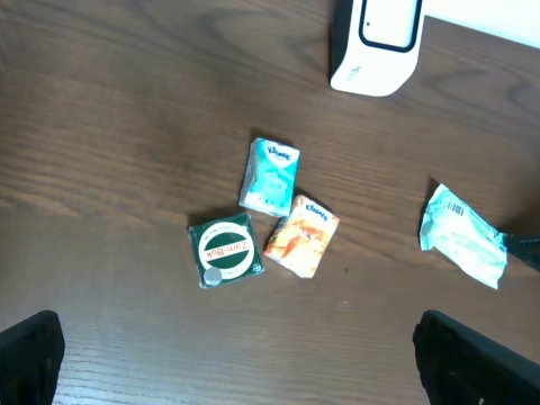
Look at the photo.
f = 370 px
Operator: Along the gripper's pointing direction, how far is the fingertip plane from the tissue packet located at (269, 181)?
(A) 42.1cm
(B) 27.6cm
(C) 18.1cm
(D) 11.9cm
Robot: B
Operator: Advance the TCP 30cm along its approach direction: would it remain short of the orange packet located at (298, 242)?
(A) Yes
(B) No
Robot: B
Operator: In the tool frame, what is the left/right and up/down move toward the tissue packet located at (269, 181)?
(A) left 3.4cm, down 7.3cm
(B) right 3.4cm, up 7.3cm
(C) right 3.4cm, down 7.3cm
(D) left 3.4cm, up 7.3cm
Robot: C
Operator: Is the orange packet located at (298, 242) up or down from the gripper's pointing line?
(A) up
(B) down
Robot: B
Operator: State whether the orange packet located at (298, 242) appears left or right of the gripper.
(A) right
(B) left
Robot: A
